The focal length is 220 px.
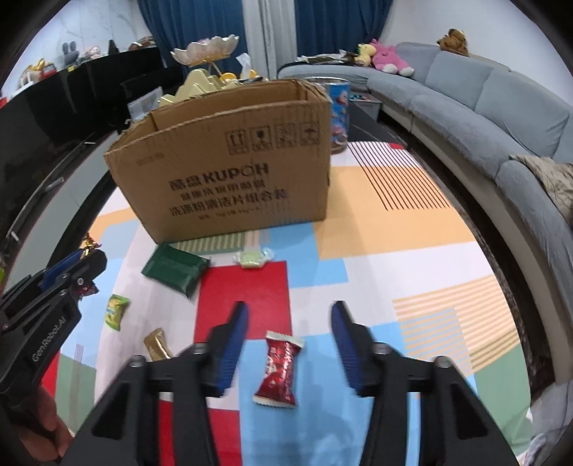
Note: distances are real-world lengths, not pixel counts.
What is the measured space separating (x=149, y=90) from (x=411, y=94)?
2020 mm

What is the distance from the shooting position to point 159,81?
4.493 feet

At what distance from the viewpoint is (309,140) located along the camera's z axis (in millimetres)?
183

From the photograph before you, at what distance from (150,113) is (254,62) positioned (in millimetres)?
2402

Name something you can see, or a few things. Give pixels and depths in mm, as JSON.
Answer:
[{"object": "cardboard box", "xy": [229, 169], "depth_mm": 197}]

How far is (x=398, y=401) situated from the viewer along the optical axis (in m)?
0.05

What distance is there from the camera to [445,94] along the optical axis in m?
1.09

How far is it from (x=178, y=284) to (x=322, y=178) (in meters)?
0.19

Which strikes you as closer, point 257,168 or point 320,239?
point 257,168

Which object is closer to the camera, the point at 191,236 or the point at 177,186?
the point at 177,186

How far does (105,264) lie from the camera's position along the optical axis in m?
0.13

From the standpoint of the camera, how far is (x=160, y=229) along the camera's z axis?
24.6 centimetres

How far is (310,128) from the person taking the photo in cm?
17.3

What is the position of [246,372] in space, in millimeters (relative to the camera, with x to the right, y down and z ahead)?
(-38, 110, 168)

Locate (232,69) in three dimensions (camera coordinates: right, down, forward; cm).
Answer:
(-62.9, -194.3, 177.5)

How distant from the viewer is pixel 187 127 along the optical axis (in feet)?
0.51

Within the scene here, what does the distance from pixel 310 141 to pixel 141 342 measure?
0.879 feet

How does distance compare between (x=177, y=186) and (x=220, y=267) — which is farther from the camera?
(x=220, y=267)
